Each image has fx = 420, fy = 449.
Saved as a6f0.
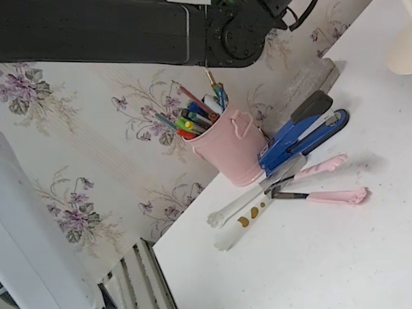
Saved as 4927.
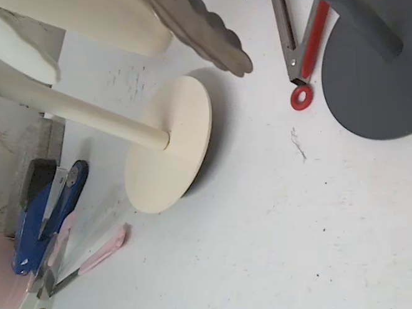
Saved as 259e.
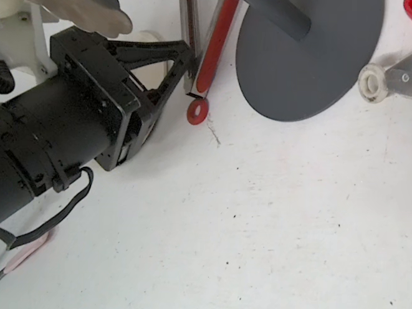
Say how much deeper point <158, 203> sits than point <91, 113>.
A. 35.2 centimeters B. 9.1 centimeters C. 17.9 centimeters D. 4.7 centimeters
B. 9.1 centimeters
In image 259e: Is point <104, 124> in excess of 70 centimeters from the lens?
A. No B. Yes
A. No
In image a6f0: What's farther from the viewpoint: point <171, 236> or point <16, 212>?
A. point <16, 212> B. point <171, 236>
B. point <171, 236>
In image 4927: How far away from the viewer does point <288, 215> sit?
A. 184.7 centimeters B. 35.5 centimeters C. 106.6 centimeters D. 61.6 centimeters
B. 35.5 centimeters
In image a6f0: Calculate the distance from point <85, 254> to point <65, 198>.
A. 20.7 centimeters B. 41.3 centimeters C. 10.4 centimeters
C. 10.4 centimeters
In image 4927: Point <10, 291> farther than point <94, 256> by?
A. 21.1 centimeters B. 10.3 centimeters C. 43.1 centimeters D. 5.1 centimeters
B. 10.3 centimeters
